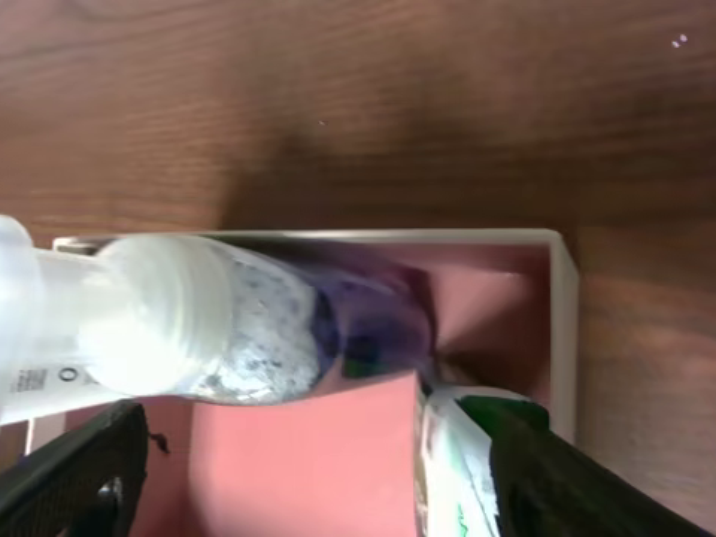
Prompt: From the camera's point of view, is the spot at (697, 236) or the spot at (248, 387) farther away? Tell me briefly.
Response: The spot at (697, 236) is further.

Prompt: What's the depth of the spot at (197, 302) in this frame? Tell me briefly.
Response: About 4.5 inches.

Prompt: Is the spot at (149, 67) nearer the camera than the spot at (581, 27), or is it the reverse? Tell me briefly.
Response: The spot at (581, 27) sits closer.

Prompt: Give me the depth of the spot at (211, 299). Tell me briefly.
Response: Looks like 4.7 inches.

Prompt: Less than 10 inches between the lens and the spot at (548, 75)? Yes or no?
Response: Yes.

